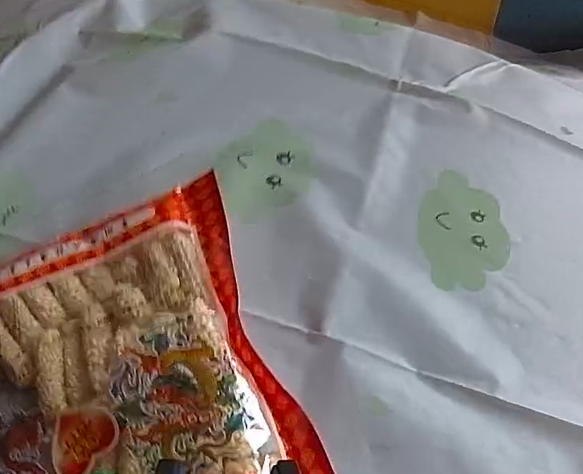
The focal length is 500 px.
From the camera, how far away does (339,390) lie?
0.165m

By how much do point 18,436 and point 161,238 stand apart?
89mm

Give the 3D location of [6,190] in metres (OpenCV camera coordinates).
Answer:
(-0.138, -0.029, 0.214)

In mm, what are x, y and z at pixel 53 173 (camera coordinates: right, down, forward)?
(-114, -35, 221)

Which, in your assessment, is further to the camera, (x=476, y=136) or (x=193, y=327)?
(x=476, y=136)

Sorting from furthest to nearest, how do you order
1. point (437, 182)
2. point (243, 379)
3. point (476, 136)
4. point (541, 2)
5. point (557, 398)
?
point (541, 2), point (476, 136), point (437, 182), point (557, 398), point (243, 379)

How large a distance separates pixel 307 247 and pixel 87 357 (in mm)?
96

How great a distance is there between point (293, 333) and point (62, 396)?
8.5cm

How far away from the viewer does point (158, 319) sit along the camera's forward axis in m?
0.158

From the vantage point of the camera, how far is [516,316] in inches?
7.42

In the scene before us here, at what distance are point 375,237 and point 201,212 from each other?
0.072 metres

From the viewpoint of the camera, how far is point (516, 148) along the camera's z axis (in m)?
0.251

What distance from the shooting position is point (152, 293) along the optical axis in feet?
0.538

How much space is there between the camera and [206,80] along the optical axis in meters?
0.265

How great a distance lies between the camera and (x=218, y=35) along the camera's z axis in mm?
284

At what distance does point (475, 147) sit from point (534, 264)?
0.073m

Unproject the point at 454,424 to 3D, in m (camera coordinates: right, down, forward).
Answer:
(0.059, 0.063, 0.160)

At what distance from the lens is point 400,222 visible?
0.700ft

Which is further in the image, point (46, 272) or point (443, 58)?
point (443, 58)

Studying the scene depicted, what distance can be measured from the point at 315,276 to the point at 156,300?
6.3 cm

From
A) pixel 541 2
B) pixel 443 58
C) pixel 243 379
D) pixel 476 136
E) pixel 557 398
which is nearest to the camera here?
pixel 243 379

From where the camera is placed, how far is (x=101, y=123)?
24.3 cm

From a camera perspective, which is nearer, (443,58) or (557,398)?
(557,398)
